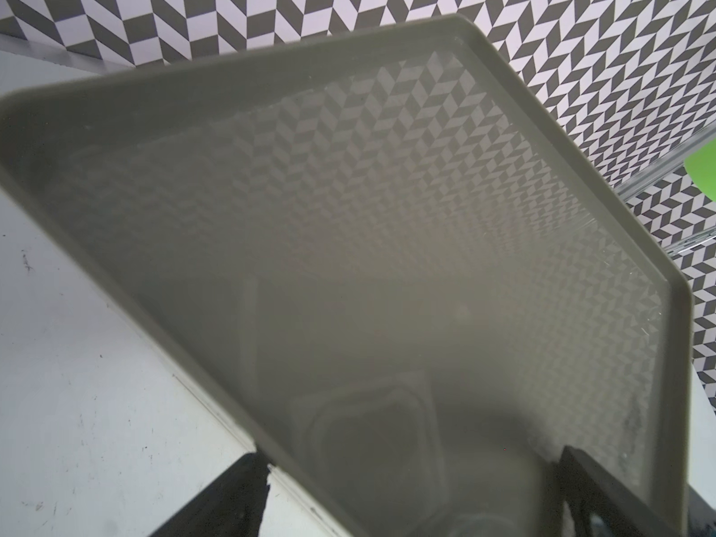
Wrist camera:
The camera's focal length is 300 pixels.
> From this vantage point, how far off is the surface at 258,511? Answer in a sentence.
From the viewpoint of this photo, the surface at 258,511 is 3.4 inches away.
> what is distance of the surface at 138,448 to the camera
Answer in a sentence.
Measured from the camera, the surface at 138,448 is 8.8 inches away.
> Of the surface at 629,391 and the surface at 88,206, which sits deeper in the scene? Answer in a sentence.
Of the surface at 629,391 and the surface at 88,206, the more remote from the camera is the surface at 629,391.
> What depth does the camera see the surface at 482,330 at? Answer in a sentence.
In camera coordinates, the surface at 482,330 has a depth of 4.2 inches.
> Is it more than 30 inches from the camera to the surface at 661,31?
No.
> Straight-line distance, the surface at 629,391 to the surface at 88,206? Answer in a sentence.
As the crow flies, the surface at 629,391 to the surface at 88,206 is 8.0 inches.
